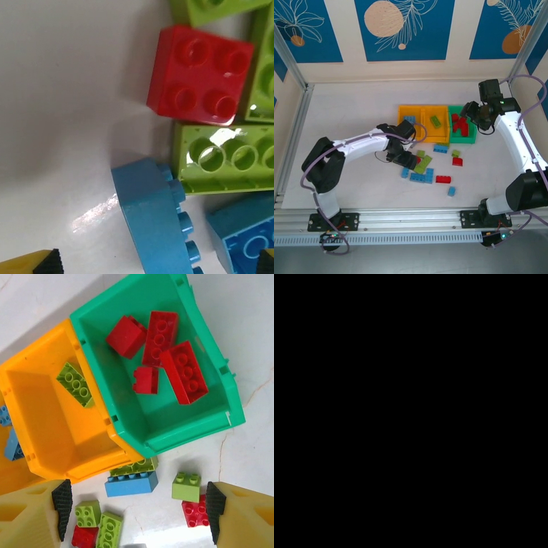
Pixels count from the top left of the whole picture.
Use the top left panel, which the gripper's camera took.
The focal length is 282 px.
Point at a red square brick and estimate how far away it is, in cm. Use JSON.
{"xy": [202, 74], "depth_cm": 10.2}
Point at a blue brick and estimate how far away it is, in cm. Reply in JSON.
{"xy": [157, 248], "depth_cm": 10.9}
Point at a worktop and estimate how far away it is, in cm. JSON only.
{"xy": [10, 94], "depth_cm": 10.6}
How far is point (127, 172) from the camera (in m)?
0.12
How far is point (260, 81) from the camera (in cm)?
12.0
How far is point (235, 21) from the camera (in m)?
0.12
